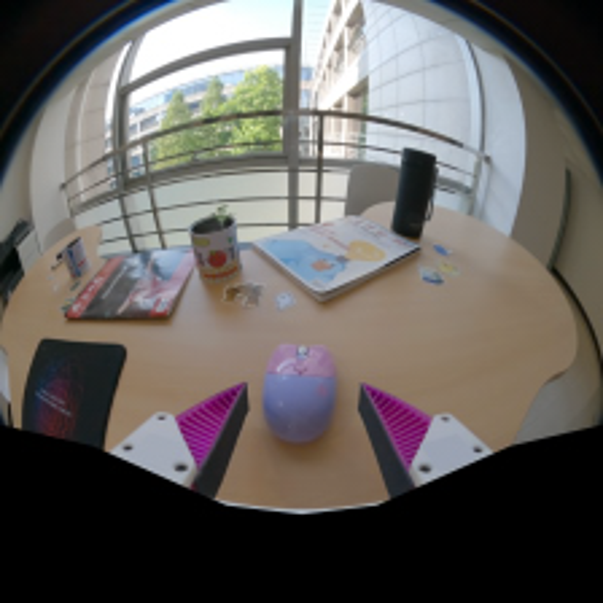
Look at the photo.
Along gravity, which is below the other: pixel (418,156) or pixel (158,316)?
pixel (158,316)
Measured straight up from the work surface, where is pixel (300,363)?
4.1cm
